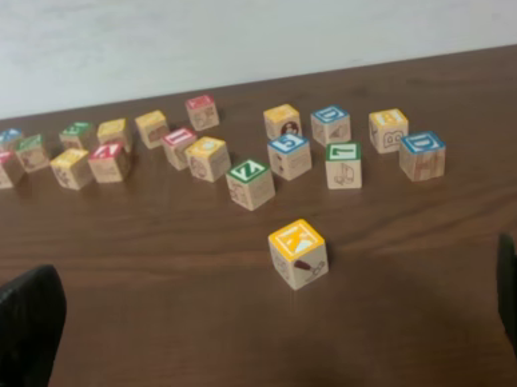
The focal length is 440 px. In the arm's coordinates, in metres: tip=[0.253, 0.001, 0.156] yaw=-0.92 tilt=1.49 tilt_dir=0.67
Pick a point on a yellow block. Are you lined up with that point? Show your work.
Yellow block: pixel (297, 239)
Where the gripper would land if it went straight down: below the image
Gap right in the image ≈ -0.005 m
Gap up in the image ≈ 0.165 m
Image right, in the arm's axes = (cos(yaw), sin(yaw)) = (cos(-0.92), sin(-0.92)) = (0.606, -0.796)
Image up, in the arm's axes = (-sin(yaw), cos(yaw)) = (0.796, 0.606)
Move = gap right · image right + gap up · image up = -0.005 · (0.606, -0.796) + 0.165 · (0.796, 0.606) = (0.128, 0.104) m
Goal = tip + move = (0.253, 0.001) + (0.128, 0.104) = (0.381, 0.105) m
Distance to move = √(0.128² + 0.104²) = 0.165 m
Lined up (within 0.02 m)? 0.165 ≥ 0.02, so no
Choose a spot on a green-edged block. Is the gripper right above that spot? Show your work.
Green-edged block: pixel (249, 168)
Where the gripper would land if it went straight down: below the image
Gap right in the image ≈ -0.043 m
Gap up in the image ≈ 0.257 m
Image right, in the arm's axes = (cos(yaw), sin(yaw)) = (cos(-0.92), sin(-0.92)) = (0.606, -0.796)
Image up, in the arm's axes = (-sin(yaw), cos(yaw)) = (0.796, 0.606)
Move = gap right · image right + gap up · image up = -0.043 · (0.606, -0.796) + 0.257 · (0.796, 0.606) = (0.179, 0.190) m
Goal = tip + move = (0.253, 0.001) + (0.179, 0.190) = (0.432, 0.191) m
Distance to move = √(0.179² + 0.190²) = 0.261 m
Lined up (within 0.02 m)? 0.261 ≥ 0.02, so no
